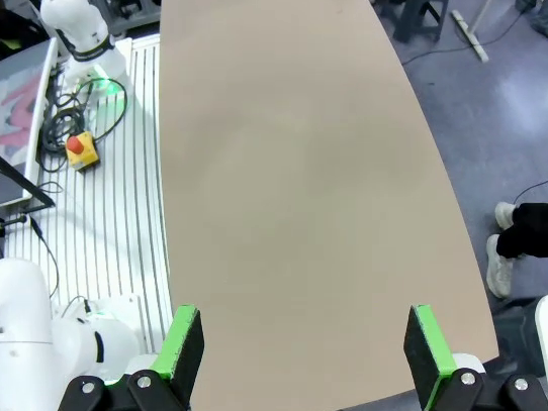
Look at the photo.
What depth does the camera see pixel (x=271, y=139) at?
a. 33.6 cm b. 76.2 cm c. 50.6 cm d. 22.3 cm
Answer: b.
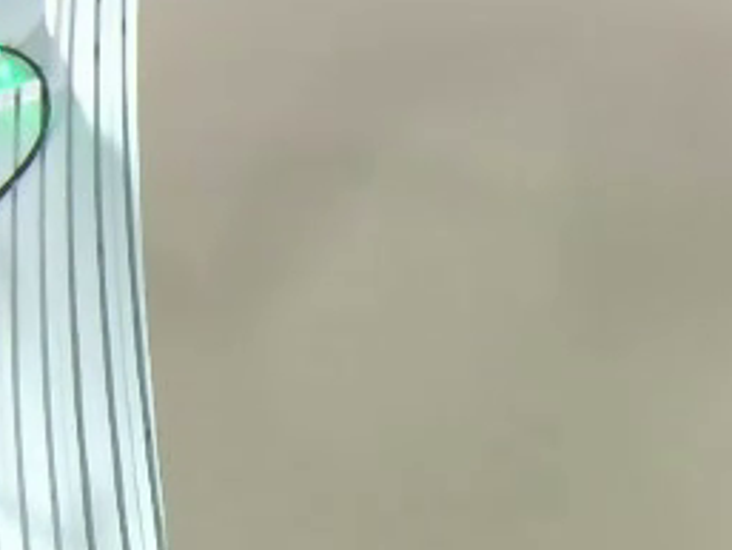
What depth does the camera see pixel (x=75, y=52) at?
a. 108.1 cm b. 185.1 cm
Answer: a.
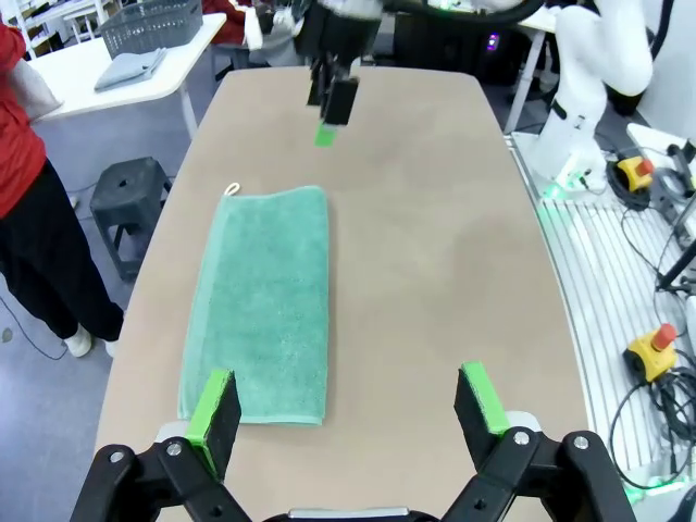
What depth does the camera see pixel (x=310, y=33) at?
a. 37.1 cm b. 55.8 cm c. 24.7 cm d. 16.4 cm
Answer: a.
